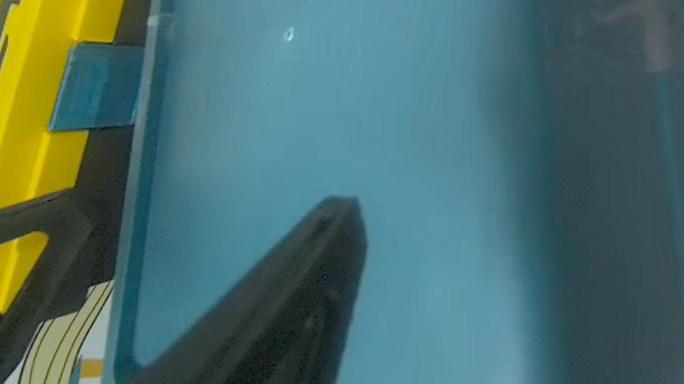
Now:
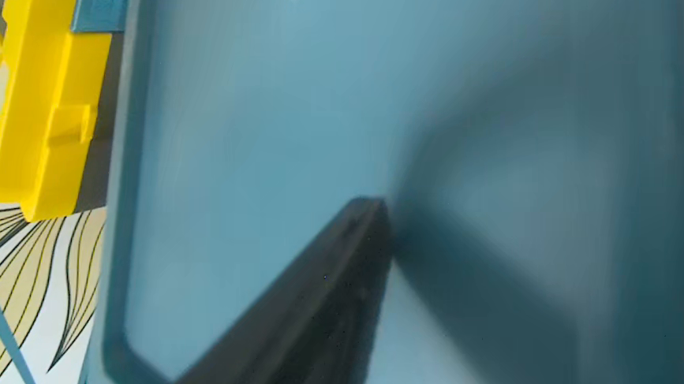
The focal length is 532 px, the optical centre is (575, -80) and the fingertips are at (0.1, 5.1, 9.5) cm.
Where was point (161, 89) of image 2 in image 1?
[167, 137]
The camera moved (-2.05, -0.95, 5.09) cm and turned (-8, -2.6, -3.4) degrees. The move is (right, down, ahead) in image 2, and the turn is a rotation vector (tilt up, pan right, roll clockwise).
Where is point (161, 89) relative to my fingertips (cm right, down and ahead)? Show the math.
In image 1: (167, 137)
Lens distortion: small, but non-square pixels can throw off triangulation
Estimated depth ≈ 15.7 cm
Right of the camera ≈ -12.2 cm
Down from the camera ≈ 4.7 cm
From the fingertips = (right, down, depth) - fingertips = (-12.2, 4.7, 15.7) - (0.1, 5.1, 9.5) = (-12.3, -0.4, 6.2) cm
Would closing now pinch that exact spot? no
